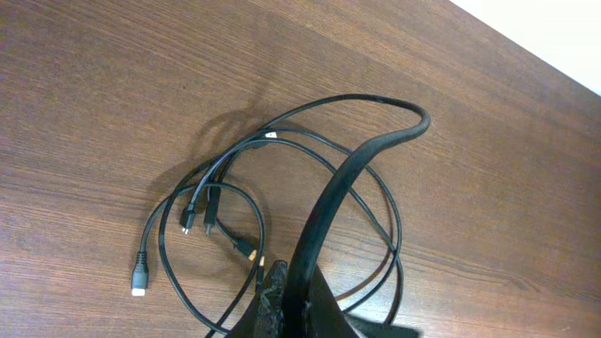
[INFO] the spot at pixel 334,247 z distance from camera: 41cm
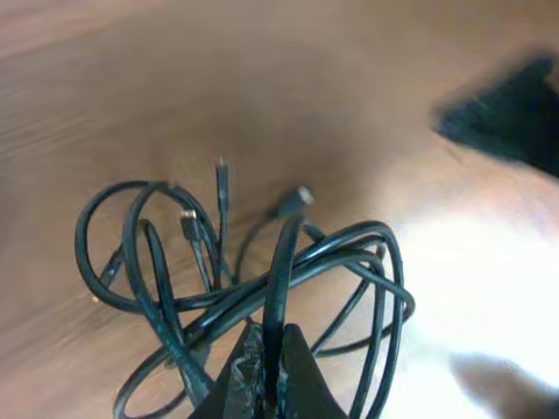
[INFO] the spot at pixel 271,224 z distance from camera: 39cm
